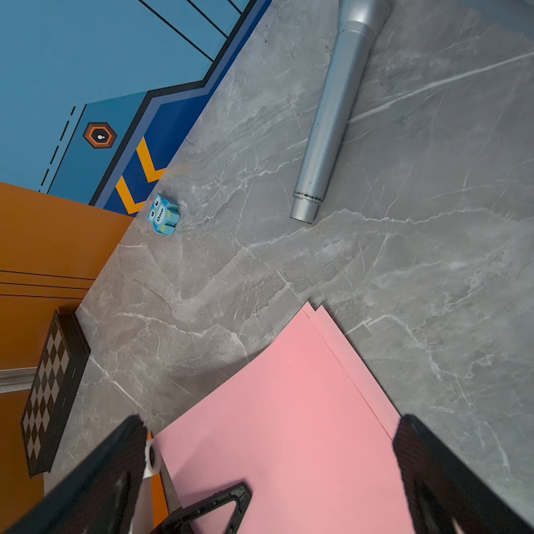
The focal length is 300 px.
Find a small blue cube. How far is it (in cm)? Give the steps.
Position in the image: (162, 216)
Edges: (157, 232), (170, 200)
Span in the image = √((170 − 157)² + (232 − 200)²) = 35 px
Physical span ≈ 5.4 cm
Depth = focal length × physical span / span in the image = 300 × 5.4 / 35 = 46.3 cm
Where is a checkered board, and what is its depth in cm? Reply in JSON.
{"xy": [58, 371], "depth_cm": 64.9}
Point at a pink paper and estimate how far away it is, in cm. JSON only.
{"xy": [290, 430], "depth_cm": 30.9}
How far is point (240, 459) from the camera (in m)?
0.345
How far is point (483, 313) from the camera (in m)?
0.221
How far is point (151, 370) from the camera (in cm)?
48.8
